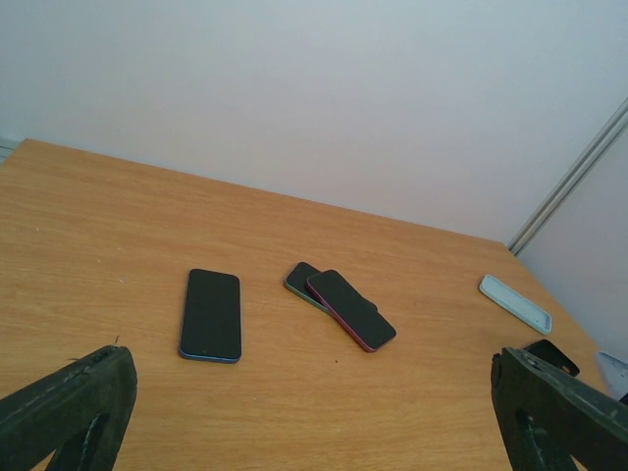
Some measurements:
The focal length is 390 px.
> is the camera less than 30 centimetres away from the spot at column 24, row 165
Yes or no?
No
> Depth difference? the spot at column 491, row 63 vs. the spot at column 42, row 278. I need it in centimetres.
About 27.8 centimetres
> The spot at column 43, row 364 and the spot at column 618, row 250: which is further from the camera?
The spot at column 618, row 250
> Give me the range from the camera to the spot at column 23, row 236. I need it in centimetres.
About 47.7 centimetres
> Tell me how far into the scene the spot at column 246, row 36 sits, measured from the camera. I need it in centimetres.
About 61.3 centimetres
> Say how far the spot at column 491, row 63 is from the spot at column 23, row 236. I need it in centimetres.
About 80.8 centimetres
